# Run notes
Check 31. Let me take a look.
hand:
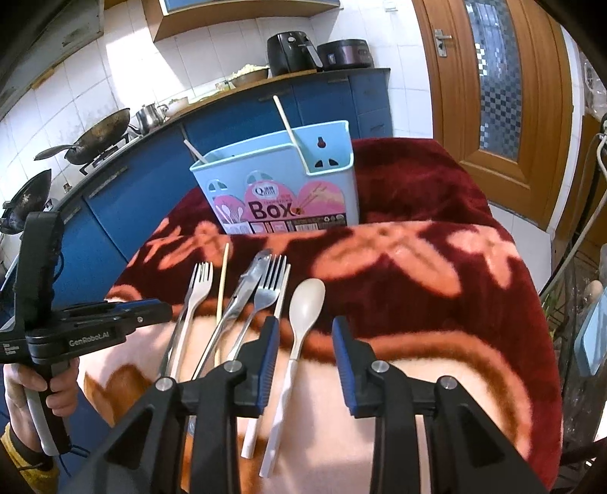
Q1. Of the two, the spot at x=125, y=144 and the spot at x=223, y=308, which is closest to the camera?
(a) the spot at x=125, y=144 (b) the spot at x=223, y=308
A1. b

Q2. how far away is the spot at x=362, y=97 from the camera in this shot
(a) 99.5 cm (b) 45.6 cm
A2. a

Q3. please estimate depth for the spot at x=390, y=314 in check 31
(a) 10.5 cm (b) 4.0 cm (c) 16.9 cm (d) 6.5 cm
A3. c

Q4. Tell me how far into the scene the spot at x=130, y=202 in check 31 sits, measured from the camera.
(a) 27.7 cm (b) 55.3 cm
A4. b

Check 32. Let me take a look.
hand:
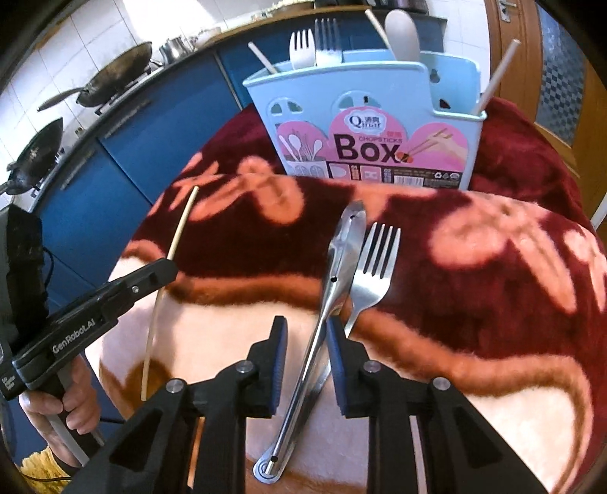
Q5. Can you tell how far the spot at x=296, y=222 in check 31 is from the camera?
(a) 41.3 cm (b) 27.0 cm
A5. b

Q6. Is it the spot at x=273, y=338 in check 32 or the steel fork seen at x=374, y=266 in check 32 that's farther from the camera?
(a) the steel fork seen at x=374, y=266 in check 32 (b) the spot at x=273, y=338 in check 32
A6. a

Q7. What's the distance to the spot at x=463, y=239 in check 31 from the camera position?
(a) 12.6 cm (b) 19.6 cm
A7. b

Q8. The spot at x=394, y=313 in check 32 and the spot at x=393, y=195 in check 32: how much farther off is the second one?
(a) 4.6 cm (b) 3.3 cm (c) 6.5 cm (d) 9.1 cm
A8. a

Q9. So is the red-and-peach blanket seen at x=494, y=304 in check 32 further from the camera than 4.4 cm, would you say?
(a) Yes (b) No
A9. a

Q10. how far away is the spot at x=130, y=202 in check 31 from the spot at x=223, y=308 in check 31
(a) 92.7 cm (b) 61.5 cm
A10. b

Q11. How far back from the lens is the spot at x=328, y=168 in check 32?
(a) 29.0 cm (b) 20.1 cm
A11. b

